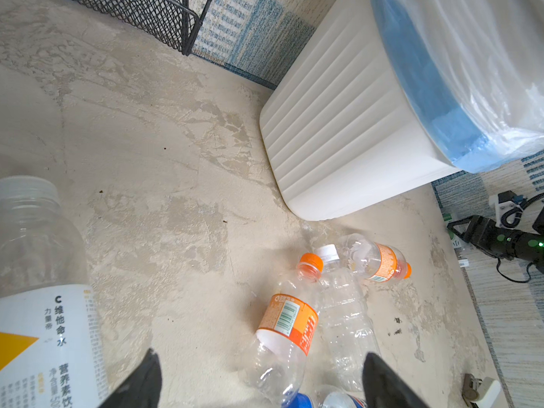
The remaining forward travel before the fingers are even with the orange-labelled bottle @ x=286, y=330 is 12 cm.
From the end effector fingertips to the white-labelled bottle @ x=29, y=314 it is 15 cm.
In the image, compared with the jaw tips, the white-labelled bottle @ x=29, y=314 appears higher.
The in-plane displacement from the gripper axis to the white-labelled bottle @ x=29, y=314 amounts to 13 cm left and 3 cm down.
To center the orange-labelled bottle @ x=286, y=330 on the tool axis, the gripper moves 3 cm right and 12 cm down.
